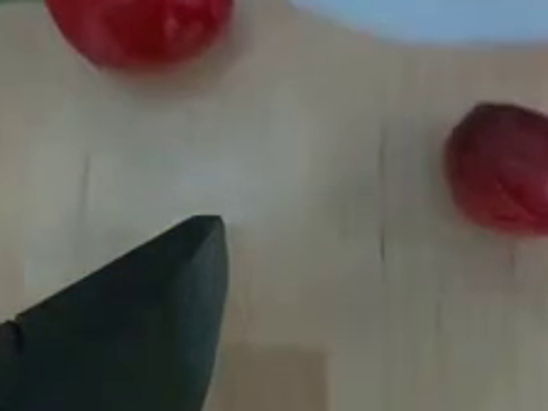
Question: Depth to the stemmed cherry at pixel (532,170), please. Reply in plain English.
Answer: The stemmed cherry at pixel (532,170) sits about 0.104 m away.

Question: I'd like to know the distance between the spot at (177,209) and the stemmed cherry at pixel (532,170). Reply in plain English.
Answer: 0.052 m

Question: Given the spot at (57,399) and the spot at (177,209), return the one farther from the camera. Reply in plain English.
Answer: The spot at (177,209).

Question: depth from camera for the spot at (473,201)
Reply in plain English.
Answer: About 0.110 m from the camera.

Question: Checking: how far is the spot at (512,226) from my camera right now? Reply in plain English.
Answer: Roughly 0.109 m.

